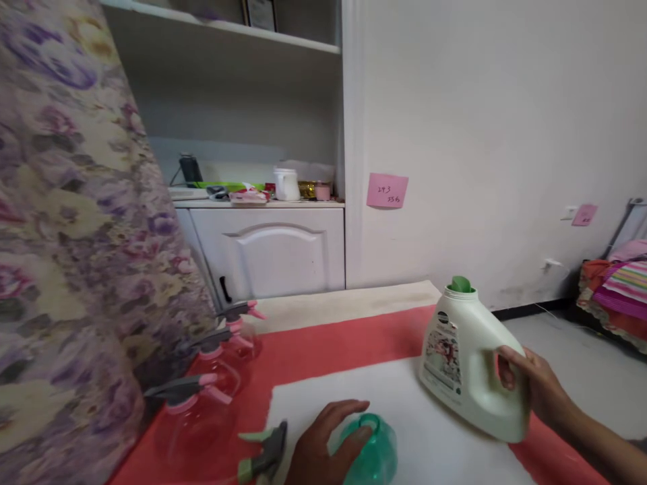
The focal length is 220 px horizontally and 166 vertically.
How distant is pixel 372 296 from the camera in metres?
0.76

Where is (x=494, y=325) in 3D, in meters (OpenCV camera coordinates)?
(0.272, 0.180, 0.297)

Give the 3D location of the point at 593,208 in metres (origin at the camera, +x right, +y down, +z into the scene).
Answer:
(1.368, -0.231, 0.796)

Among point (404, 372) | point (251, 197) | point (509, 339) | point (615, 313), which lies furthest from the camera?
point (615, 313)

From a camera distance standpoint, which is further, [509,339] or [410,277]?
[410,277]

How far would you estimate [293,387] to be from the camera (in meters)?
0.47

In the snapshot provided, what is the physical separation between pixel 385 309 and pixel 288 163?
791mm

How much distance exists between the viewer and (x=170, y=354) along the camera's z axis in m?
0.71

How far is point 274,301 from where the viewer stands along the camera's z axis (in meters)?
0.81

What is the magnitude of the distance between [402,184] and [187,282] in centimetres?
70.7

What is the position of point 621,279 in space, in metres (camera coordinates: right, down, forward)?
(1.423, 0.240, 0.718)

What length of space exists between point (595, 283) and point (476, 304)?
1.26 meters

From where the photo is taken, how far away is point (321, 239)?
0.78m

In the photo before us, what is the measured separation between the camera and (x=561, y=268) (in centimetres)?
96.8

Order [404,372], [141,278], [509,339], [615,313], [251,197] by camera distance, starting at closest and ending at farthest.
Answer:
[509,339] → [404,372] → [141,278] → [251,197] → [615,313]

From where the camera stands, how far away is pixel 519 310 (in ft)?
3.89

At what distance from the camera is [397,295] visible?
0.76 metres

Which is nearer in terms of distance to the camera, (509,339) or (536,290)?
(509,339)

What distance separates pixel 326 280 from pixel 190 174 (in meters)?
0.69

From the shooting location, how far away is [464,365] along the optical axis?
0.31 m

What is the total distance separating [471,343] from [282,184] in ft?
2.38

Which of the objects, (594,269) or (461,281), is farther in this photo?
(594,269)

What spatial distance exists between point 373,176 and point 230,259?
572mm
